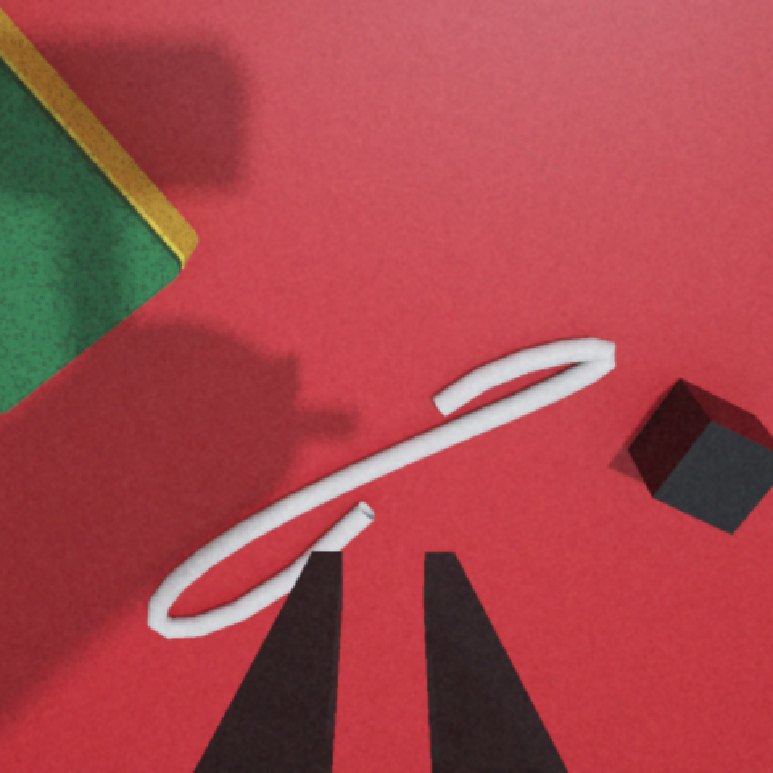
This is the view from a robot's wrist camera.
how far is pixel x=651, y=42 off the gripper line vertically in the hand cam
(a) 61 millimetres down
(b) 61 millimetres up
b
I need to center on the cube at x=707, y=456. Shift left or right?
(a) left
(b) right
b
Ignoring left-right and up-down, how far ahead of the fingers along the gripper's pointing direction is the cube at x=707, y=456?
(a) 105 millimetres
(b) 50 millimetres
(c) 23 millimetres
a
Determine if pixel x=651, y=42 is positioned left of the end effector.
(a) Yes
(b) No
b
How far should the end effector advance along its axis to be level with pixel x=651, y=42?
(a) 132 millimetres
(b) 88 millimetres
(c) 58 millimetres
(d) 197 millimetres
a
